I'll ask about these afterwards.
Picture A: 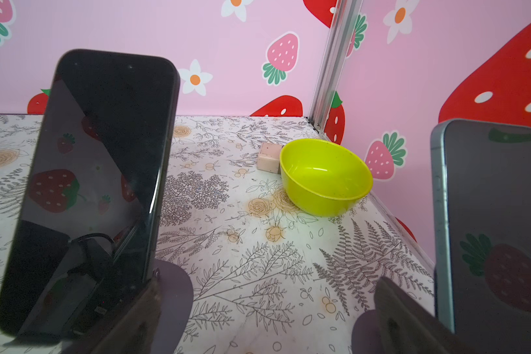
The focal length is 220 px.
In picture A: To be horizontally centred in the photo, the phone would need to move right.
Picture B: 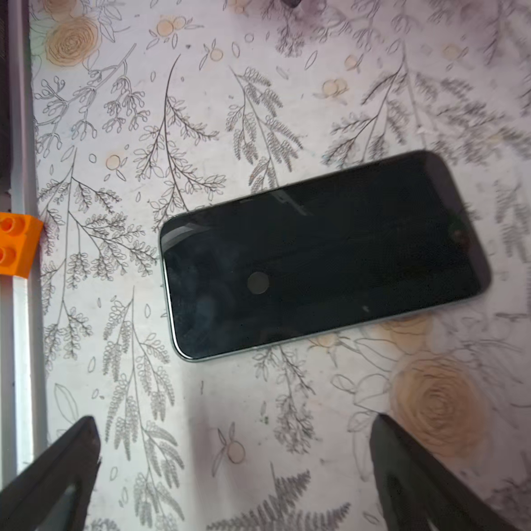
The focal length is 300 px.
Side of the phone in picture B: right.
